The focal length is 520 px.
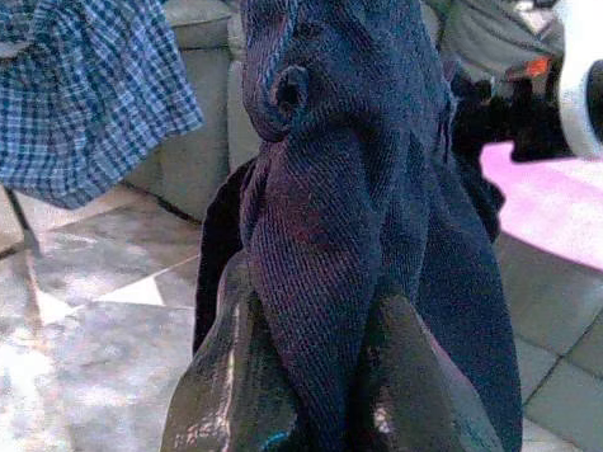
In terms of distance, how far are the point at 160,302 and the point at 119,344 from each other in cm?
13.6

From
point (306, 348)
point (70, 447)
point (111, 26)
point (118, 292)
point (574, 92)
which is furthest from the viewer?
point (118, 292)

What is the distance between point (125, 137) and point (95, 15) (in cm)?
16.0

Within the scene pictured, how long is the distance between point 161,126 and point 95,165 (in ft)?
0.359

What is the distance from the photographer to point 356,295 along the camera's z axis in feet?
0.209

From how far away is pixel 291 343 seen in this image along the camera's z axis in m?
0.060

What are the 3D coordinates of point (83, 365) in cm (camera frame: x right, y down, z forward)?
(-42.0, 26.7, 94.5)

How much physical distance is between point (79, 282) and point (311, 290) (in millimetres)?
1176

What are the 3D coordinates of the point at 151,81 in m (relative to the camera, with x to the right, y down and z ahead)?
(-0.210, -0.201, 0.707)

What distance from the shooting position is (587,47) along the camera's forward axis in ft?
0.981

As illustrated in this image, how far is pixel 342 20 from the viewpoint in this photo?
0.261ft

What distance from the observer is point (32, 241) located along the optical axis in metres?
1.160

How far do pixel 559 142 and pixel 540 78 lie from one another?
41 millimetres

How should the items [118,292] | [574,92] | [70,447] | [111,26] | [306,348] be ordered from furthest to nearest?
[118,292] → [70,447] → [111,26] → [574,92] → [306,348]

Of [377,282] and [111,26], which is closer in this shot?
[377,282]

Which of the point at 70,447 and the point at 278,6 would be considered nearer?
the point at 278,6

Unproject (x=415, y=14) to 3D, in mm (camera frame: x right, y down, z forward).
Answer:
(26, -48, 119)

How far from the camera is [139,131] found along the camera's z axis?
0.719 meters

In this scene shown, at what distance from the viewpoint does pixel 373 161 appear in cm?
7.5

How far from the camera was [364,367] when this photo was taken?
0.061 metres

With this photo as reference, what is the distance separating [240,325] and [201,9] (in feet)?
3.390

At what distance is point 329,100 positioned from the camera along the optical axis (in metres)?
0.073

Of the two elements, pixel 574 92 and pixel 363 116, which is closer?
pixel 363 116
